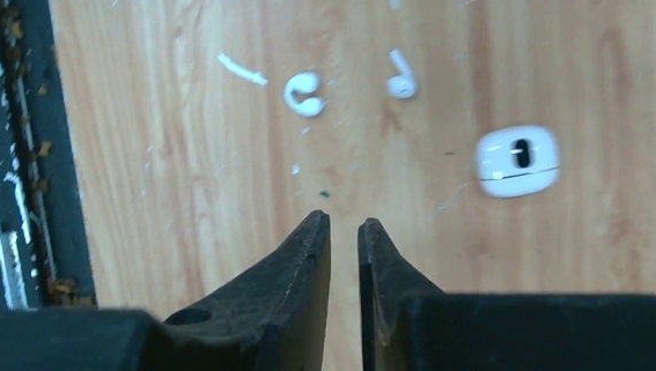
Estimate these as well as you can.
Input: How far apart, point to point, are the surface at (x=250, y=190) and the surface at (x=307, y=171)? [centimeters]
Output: ~3.9 centimeters
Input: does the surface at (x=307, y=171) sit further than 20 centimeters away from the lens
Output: yep
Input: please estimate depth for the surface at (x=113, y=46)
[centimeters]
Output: ~31.3 centimeters
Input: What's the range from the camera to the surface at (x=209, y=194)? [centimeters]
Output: ~32.9 centimeters
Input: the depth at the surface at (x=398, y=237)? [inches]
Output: ~13.3 inches
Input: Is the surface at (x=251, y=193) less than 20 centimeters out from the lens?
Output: nope
